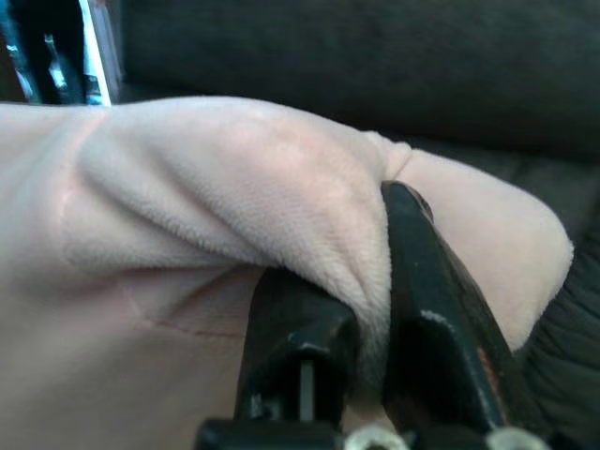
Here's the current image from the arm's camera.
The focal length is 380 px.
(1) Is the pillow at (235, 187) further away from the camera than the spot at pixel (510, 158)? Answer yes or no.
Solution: No
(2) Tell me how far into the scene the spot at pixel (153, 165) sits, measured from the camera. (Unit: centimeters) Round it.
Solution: 7 centimeters
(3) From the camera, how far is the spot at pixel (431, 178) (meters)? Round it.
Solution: 0.10 meters
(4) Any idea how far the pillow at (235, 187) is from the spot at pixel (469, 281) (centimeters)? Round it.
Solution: 4 centimeters
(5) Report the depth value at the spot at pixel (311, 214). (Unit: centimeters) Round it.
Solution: 6 centimeters
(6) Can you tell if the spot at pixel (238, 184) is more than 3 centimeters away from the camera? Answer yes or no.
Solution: Yes
